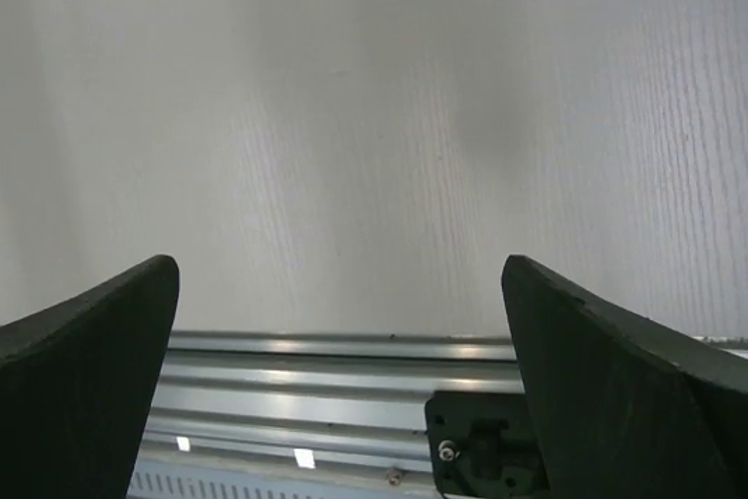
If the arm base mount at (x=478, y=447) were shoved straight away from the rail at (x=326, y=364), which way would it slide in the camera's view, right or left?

right

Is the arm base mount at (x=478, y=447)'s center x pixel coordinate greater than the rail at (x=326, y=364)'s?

yes

